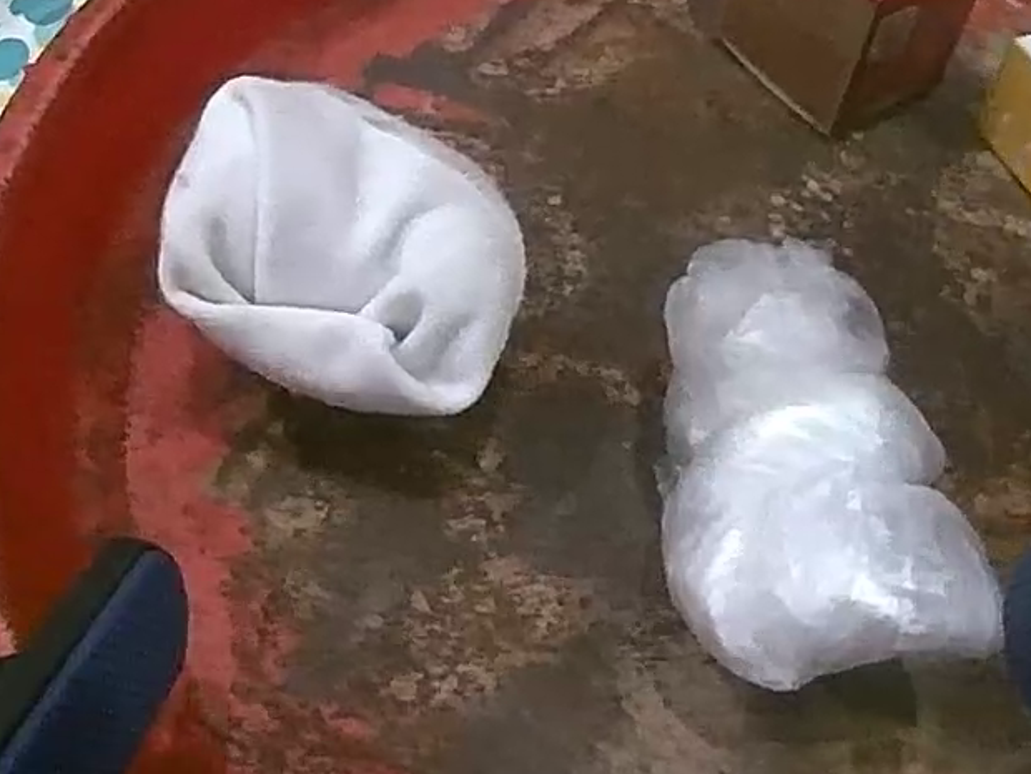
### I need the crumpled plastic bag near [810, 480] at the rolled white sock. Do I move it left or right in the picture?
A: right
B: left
B

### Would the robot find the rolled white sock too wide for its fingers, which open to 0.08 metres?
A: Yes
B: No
B

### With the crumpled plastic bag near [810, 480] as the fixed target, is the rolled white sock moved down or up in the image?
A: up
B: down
B

